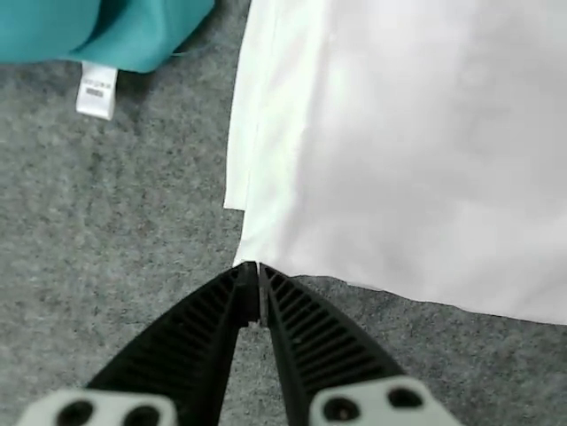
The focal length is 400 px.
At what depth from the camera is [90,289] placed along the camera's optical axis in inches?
6.75

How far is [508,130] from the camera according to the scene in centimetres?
14.8

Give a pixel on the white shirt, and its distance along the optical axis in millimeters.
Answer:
(425, 151), 150 millimeters

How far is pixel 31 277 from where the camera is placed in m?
0.169

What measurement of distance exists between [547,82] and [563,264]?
0.076 meters

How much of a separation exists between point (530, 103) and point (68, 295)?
19.6cm

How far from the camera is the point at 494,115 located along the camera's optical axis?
0.146m

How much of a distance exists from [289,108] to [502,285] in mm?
118

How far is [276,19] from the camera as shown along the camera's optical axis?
0.133m

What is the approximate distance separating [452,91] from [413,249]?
0.062 metres

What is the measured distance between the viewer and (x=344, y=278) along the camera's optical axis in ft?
0.552

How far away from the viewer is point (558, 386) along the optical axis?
0.198m

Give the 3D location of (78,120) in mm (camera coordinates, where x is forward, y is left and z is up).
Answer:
(145, 70, 32)

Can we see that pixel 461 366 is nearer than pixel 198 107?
No

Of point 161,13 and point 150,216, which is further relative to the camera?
point 150,216

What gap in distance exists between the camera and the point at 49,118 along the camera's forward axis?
14.4 cm

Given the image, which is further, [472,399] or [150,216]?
[472,399]

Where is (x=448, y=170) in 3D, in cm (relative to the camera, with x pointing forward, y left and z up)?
(15.3, -6.6, 1.4)
